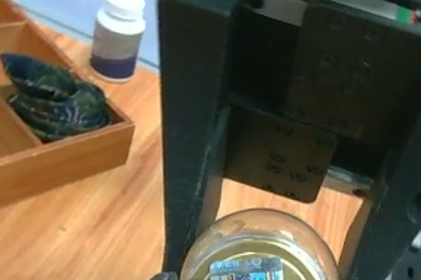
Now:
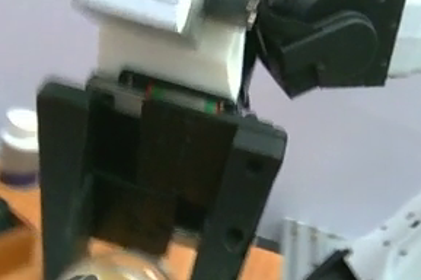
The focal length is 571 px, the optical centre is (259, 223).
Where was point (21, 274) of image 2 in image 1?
[116, 173]
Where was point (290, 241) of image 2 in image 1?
hidden
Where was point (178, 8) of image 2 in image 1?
out of view
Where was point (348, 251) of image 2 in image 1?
out of view
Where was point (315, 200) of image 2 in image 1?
out of view
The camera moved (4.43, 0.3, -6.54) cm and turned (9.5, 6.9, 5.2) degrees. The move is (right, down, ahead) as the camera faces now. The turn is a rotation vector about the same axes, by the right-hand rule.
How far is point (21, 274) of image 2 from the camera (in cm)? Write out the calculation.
Match in image 1: (116, 173)
Lens distortion: small
With the camera's turn undone = (116, 173) rotated by (-9.5, -6.9, -5.2) degrees = (40, 285)
Disparity in x = 40 - 21 = 19 px
Pixels from centre = 40 - 259 = -219 px
Depth = (focal length * move right - pixels from centre * move ahead) / disparity = (571 * 4.43 - (-219) * (-6.54)) / 19 = (2529.53 - 1432.26) / 19 = 1097.27 / 19 = 57.8 cm
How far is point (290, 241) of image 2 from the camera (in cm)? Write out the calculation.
Match in image 1: hidden, so can't triangulate
Depth ~ 80.3 cm
